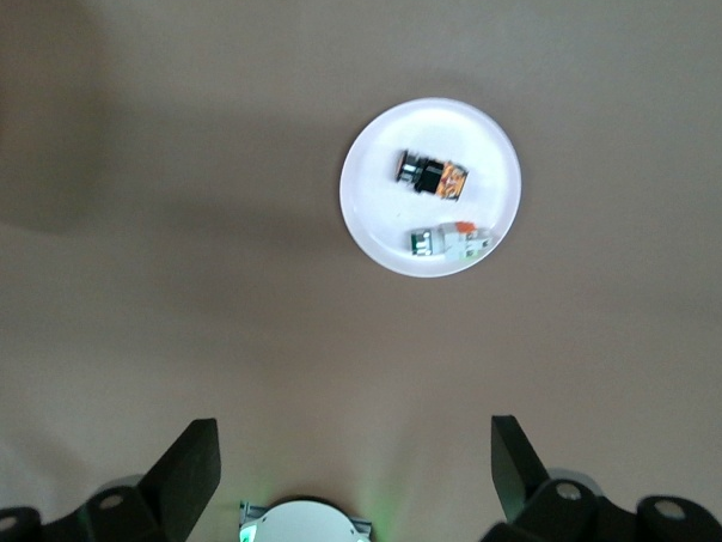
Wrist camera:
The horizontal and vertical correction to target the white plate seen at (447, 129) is 0.076 m to the right and 0.151 m up.
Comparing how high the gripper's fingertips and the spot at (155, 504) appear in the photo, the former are higher.
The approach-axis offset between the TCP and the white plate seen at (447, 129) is 0.317 m.
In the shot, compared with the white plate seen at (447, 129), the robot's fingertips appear lower.
